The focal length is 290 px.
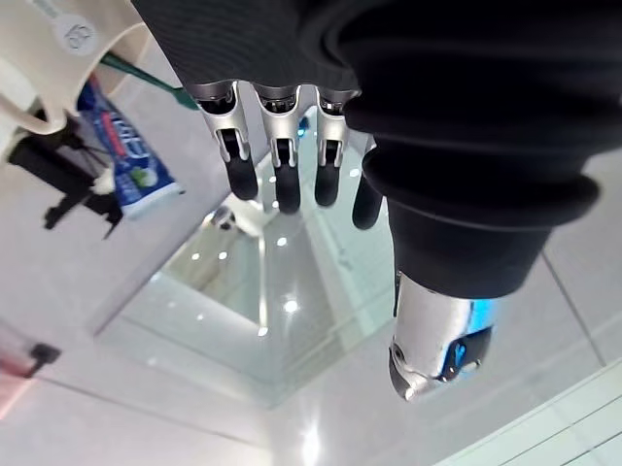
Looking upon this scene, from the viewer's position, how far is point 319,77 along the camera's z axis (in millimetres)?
88

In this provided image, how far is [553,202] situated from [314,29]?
6.4cm

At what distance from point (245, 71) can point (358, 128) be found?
0.04 meters

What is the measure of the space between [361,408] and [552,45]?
1117 mm

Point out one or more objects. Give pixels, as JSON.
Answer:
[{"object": "mug", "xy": [60, 46]}]

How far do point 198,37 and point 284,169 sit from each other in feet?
0.33

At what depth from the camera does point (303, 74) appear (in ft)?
0.28

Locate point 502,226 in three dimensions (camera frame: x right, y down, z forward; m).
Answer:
(0.039, -0.004, 0.064)

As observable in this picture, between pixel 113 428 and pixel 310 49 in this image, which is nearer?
pixel 310 49

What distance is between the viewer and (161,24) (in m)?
0.08

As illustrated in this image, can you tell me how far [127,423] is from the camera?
2.869ft

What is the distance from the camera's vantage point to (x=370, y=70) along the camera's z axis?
6.4cm

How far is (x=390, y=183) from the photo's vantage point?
74 millimetres

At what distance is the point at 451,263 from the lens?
0.10m

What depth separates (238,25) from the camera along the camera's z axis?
0.08 metres

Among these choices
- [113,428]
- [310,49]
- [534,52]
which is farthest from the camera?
[113,428]

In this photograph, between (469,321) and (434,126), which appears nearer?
(434,126)

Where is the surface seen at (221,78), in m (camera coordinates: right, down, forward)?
(-0.032, -0.053, 0.094)
